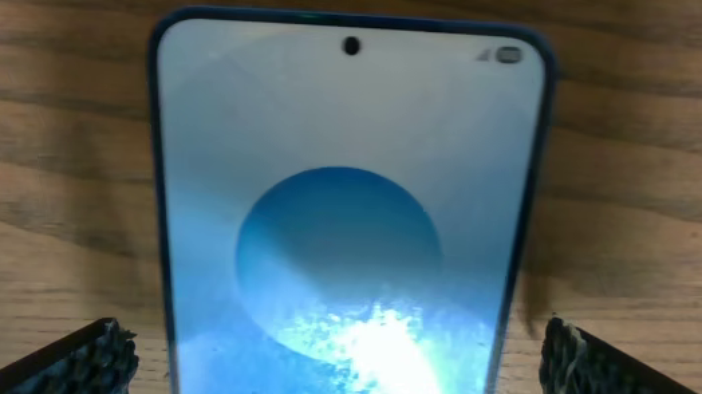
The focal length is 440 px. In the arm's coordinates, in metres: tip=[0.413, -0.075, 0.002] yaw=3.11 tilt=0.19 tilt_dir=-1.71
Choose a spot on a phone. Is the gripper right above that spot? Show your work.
Phone: at (351, 126)
Spot straight below the gripper: (336, 338)
Error right in the picture: about 0.002 m
Error up in the picture: about 0.048 m
Picture right, in the arm's axes = (cos(yaw), sin(yaw)) = (cos(3.11), sin(3.11)) = (-1.000, 0.032)
Picture up, in the arm's axes = (-sin(yaw), cos(yaw)) = (-0.032, -1.000)
Move = error right * picture right + error up * picture up = 0.002 * (-1.000, 0.032) + 0.048 * (-0.032, -1.000) = (-0.004, -0.048) m
New position = tip + move = (0.413, -0.075) + (-0.004, -0.048) = (0.409, -0.123) m
Length of the move = sqrt((-0.004)^2 + (-0.048)^2) = 0.048 m
Lined up (within 0.02 m)? 0.048 >= 0.02, so no
